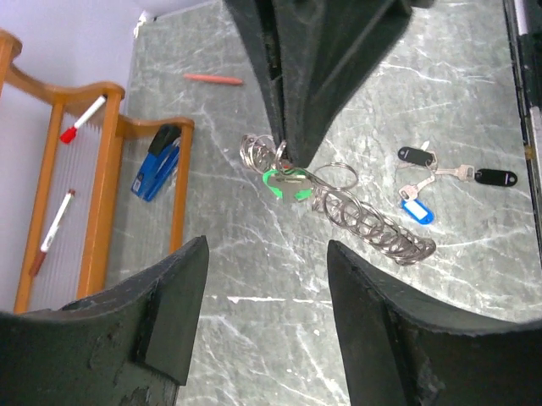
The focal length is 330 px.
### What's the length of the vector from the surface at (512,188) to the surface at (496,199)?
Around 2.4 centimeters.

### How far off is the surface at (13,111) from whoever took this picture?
Maybe 51.6 centimeters.

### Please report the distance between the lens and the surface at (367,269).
It's about 10.6 centimeters away.

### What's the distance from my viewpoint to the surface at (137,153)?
I'd say 68.4 centimeters.

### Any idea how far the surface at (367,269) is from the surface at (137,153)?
roughly 66.6 centimeters

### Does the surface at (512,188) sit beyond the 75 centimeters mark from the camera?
No.

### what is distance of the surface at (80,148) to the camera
53.0 centimeters or so.

